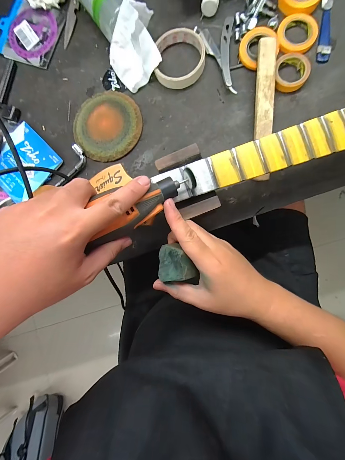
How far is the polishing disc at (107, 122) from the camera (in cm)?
34.6
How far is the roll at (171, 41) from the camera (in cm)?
32.9
